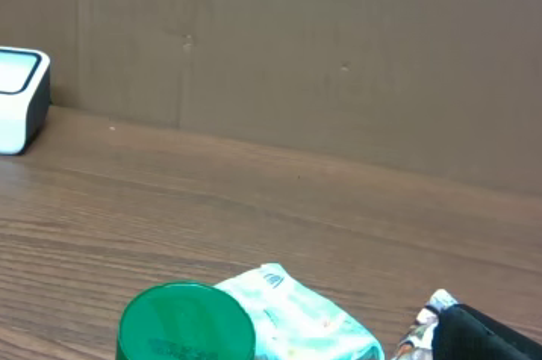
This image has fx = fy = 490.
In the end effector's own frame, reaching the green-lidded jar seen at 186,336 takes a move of 7 mm to the left, 101 mm down and 97 mm forward.
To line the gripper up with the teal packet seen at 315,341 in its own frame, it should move 69 mm to the right and 162 mm down.
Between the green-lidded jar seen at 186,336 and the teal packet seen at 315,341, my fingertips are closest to the green-lidded jar.
